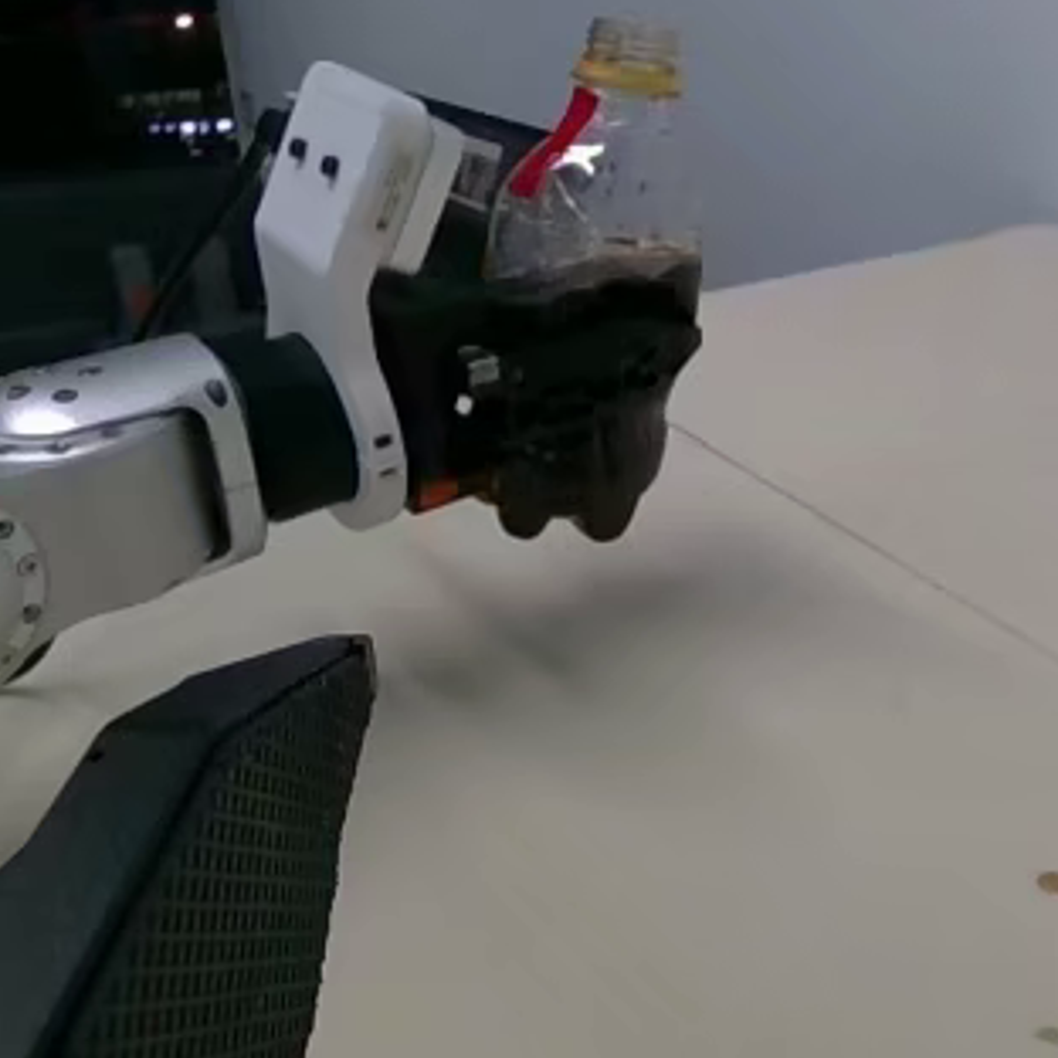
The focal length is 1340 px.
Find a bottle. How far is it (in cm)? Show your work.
Pixel: (601, 208)
Edge pixels: (592, 286), (603, 18)
Size in the image = √((603 - 592)² + (286 - 18)²) = 268 px
True size ≈ 7.3 cm
Distance from the camera = focal length × true size / size in the image = 1340 × 7.3 / 268 = 36.5 cm
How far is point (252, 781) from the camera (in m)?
0.077
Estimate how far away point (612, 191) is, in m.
0.362
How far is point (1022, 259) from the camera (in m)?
0.782
